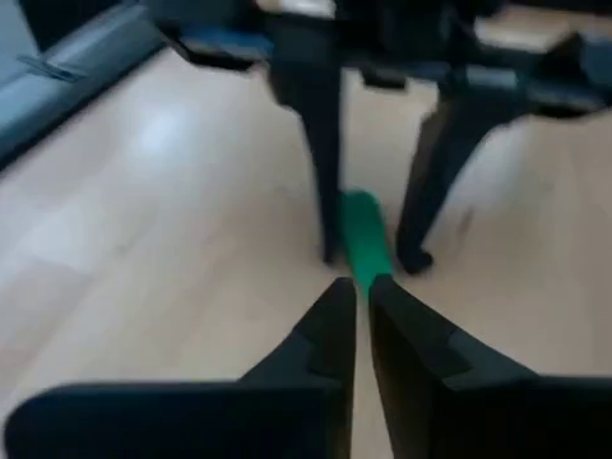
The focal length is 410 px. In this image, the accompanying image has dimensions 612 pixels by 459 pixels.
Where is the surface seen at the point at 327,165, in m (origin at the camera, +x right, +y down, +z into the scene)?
(0.008, -0.025, 0.161)

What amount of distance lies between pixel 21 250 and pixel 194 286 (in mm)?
82

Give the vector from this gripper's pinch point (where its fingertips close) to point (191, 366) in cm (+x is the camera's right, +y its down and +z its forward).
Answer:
(-5.4, 2.9, 3.6)

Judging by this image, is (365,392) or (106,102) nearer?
(365,392)

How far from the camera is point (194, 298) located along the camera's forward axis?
16.3 centimetres

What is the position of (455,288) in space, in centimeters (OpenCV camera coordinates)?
(5.9, 2.3, 16.1)

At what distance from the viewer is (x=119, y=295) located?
0.166 meters

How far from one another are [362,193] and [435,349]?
0.137 meters

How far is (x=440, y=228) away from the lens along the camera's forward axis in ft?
0.597

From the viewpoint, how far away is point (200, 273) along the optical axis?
0.171 meters

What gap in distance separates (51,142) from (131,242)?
10.2 centimetres

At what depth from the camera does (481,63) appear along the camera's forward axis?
15.7 centimetres

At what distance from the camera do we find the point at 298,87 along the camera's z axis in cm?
15.0

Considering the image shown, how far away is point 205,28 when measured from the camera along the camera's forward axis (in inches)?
5.73

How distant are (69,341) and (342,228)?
0.369 feet

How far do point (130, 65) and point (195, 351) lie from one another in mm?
231

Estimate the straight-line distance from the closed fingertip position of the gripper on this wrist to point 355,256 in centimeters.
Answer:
6.2

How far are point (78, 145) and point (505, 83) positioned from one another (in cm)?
21.6

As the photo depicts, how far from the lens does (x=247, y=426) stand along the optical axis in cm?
3.5

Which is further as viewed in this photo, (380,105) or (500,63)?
(380,105)

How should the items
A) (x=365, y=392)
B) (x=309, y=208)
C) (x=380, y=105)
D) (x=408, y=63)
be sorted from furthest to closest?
(x=380, y=105) → (x=309, y=208) → (x=408, y=63) → (x=365, y=392)

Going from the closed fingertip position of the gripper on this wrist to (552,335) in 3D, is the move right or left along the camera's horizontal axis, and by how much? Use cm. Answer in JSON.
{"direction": "right", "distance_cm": 7.5}

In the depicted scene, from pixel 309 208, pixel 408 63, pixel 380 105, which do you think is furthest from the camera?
pixel 380 105

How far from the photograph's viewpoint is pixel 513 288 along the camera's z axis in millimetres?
159

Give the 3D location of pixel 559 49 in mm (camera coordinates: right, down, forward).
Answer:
(92, -66, 147)

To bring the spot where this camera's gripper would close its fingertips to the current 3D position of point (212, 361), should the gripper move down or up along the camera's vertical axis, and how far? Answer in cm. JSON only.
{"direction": "down", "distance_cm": 2.8}
